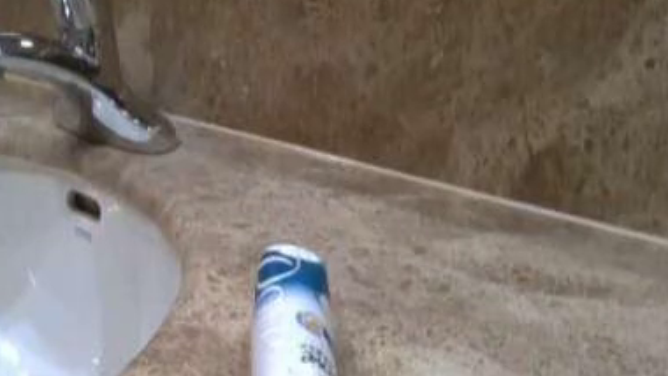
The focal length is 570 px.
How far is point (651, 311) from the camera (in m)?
0.304
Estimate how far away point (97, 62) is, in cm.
50.3
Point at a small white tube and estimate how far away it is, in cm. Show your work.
Pixel: (290, 361)
Edge pixels: (252, 374), (337, 371)
Apparent size = √((337 − 252)² + (374 − 371)²) = 85 px
Physical size ≈ 3.3 cm
Depth = focal length × physical size / apparent size = 570 × 3.3 / 85 = 22.1 cm
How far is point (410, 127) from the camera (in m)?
0.439
